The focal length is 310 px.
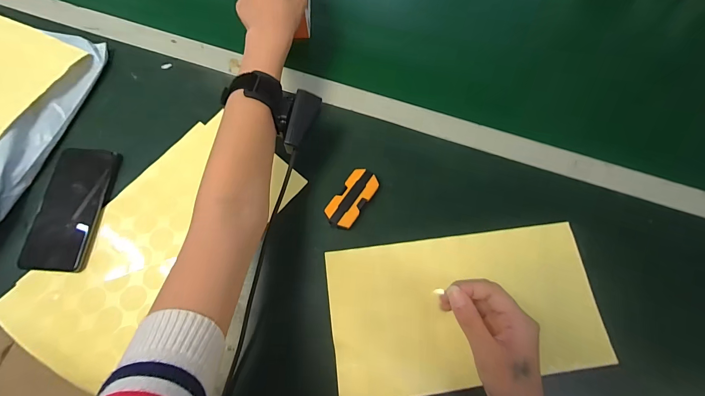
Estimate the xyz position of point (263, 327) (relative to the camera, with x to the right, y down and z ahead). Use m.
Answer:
(-0.105, 0.153, 0.371)

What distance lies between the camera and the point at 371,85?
0.821 m

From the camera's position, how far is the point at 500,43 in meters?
0.691

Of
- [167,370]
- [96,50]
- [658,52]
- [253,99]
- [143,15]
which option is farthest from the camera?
[143,15]

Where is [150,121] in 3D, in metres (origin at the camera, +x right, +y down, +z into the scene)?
(-0.293, -0.112, 0.456)

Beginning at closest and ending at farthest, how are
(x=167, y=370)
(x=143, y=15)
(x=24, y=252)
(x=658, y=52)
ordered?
(x=167, y=370) < (x=24, y=252) < (x=658, y=52) < (x=143, y=15)

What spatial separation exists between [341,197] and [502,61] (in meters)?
0.579

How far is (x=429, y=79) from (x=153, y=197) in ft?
2.145

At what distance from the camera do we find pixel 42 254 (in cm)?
37.2

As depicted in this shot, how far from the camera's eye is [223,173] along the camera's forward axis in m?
0.285

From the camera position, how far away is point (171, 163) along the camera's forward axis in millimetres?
424

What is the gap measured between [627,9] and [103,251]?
1002 millimetres

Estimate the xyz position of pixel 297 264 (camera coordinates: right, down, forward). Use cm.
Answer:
(-7.0, 8.4, 39.6)

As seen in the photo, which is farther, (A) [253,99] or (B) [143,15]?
(B) [143,15]

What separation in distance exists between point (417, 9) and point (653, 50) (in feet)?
1.790

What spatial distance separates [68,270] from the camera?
0.374 metres

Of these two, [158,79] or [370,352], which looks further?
[158,79]

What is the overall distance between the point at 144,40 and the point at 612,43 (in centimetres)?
93.4

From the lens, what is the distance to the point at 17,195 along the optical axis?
0.398m

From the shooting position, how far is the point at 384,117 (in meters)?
0.456

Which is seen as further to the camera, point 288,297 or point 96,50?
point 96,50

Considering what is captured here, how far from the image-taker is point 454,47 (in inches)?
28.57

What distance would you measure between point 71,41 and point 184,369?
0.515 meters
